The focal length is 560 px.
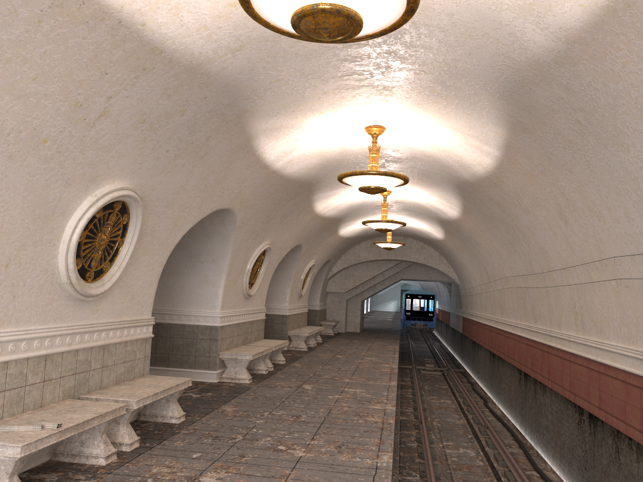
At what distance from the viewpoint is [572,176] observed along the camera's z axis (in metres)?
5.94

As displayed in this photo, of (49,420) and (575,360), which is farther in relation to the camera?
(575,360)

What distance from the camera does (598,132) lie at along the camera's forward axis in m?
4.82

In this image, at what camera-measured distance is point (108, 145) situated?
196 inches

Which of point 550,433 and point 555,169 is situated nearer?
point 555,169

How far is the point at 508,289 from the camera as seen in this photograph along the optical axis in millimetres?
12183

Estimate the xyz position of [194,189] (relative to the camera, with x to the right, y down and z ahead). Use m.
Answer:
(-1.60, -0.65, 7.02)

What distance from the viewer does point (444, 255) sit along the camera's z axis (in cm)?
2087

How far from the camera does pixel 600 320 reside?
673 cm

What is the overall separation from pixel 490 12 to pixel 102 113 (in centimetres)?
320

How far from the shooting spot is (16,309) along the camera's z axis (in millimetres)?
4621

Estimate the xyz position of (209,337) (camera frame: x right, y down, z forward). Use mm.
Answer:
(-1977, 1700, 9824)

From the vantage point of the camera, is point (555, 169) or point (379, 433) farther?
point (379, 433)

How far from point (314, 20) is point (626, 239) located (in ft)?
13.5

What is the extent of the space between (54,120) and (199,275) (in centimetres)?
590

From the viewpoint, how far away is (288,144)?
25.8 feet

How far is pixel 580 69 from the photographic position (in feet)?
14.0

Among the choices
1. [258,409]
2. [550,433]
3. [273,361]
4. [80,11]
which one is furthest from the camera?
[273,361]

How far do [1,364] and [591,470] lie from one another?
6.98 m

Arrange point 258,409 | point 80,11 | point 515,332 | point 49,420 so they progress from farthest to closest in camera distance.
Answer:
1. point 515,332
2. point 258,409
3. point 49,420
4. point 80,11

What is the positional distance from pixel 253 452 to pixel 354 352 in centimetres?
1037

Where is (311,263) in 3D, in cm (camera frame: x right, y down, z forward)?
(-30, 71, 1717)

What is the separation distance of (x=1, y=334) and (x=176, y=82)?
2562 millimetres
